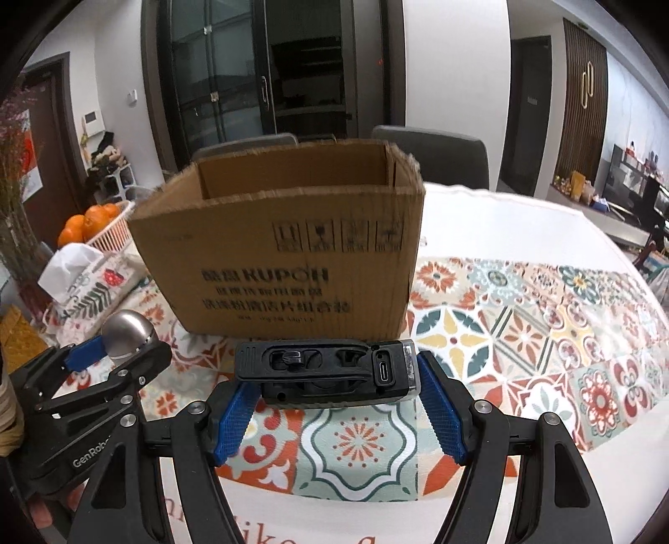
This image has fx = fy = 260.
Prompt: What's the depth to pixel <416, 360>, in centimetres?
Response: I'd estimate 10.8 centimetres.

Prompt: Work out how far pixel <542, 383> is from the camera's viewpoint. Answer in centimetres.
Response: Roughly 18.4 centimetres.

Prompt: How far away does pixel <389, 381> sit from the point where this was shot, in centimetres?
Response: Its depth is about 10.1 centimetres.

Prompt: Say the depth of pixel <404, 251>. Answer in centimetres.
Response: That's 16.3 centimetres.

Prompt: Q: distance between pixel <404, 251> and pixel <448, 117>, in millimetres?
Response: Around 1342 millimetres.

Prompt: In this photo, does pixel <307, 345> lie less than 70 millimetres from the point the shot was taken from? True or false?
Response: false

